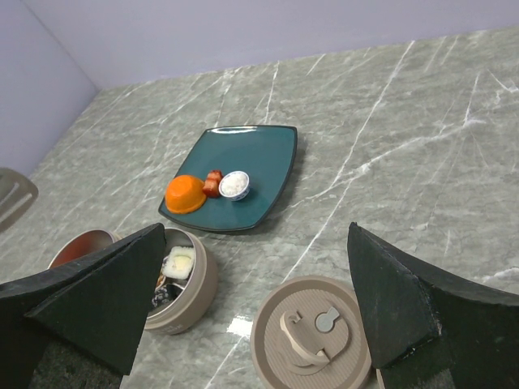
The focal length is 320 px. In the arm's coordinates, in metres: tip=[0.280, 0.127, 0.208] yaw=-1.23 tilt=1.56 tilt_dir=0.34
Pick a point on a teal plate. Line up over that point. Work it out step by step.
Teal plate: at (258, 150)
Where the gripper would land: (337, 335)
Gap right in the image: about -0.080 m
Gap up in the image: about 0.265 m
Image right, in the arm's axes = (cos(yaw), sin(yaw)) = (cos(-1.23), sin(-1.23)) = (0.334, -0.942)
Image up, in the arm's axes = (-sin(yaw), cos(yaw)) = (0.942, 0.334)
Move = gap right * image right + gap up * image up = -0.080 * (0.334, -0.942) + 0.265 * (0.942, 0.334) = (0.223, 0.164) m
New position = tip + move = (0.280, 0.127) + (0.223, 0.164) = (0.503, 0.291) m
Distance to move = sqrt(0.223^2 + 0.164^2) = 0.277 m
Lined up before moving (within 0.02 m)? 0.277 >= 0.02, so no
